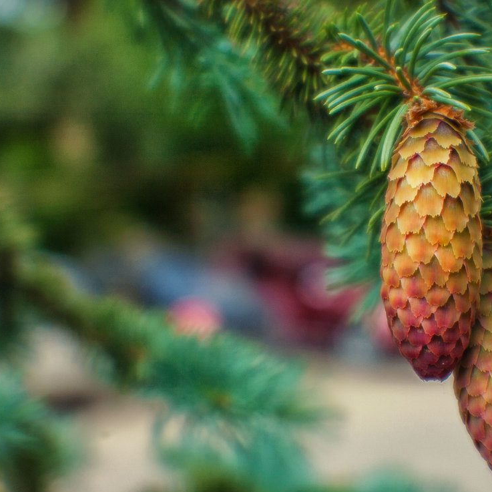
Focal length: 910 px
### What's the hanging pine cone at [430, 243]'s width?
A) 2.1 inches
B) 1.1 inches
B

### Next: overall length of the hanging pine cone at [430, 243].
A) 1.7 inches
B) 1.0 inches
C) 3.1 inches
C

